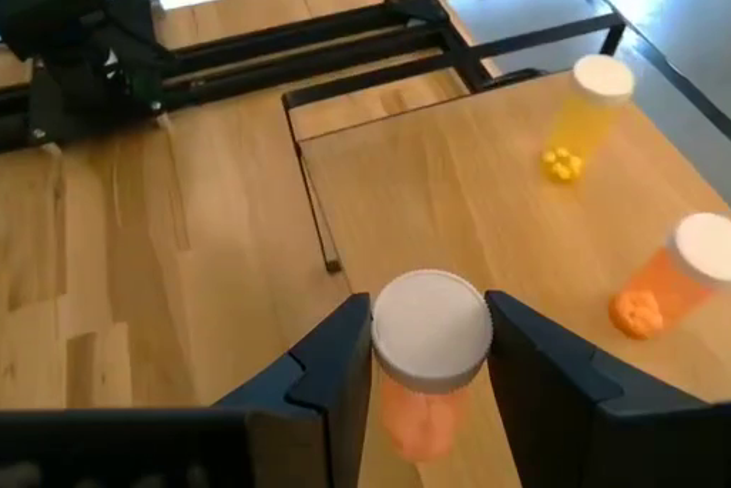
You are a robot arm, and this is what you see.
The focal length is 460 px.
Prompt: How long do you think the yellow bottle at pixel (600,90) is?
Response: I make the yellow bottle at pixel (600,90) about 6.4 cm.

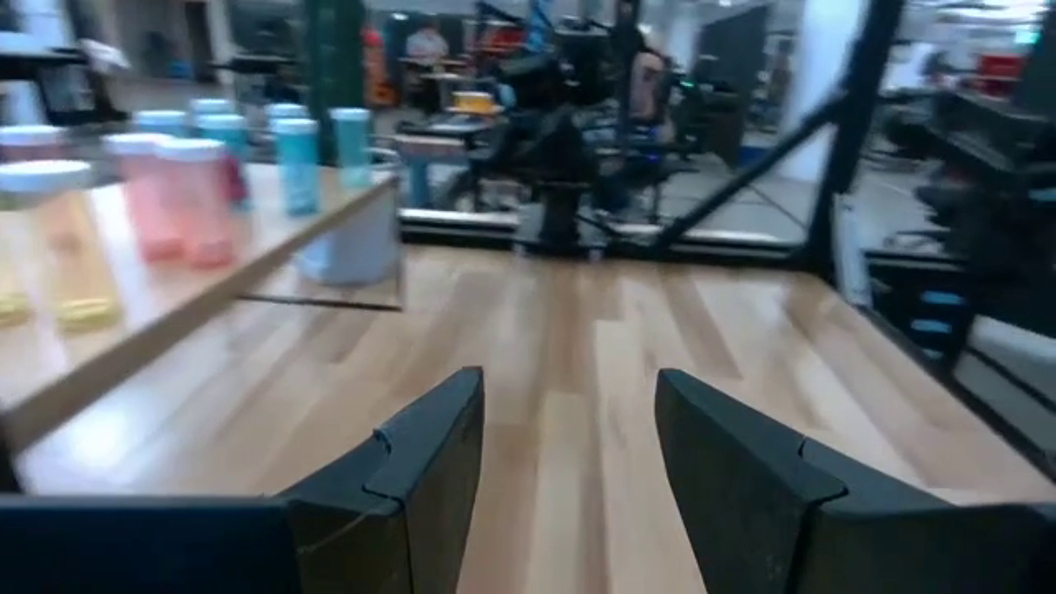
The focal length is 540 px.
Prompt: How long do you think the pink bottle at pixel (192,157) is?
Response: I make the pink bottle at pixel (192,157) about 6.3 cm.

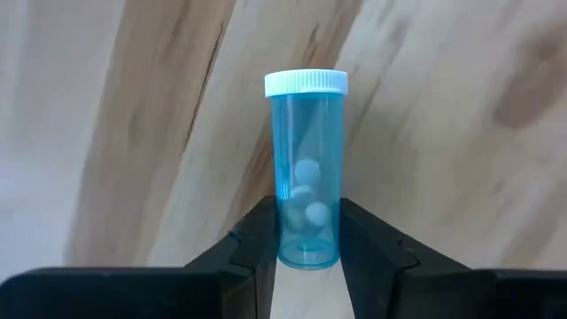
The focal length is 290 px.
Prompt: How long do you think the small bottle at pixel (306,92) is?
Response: I make the small bottle at pixel (306,92) about 6.2 cm.

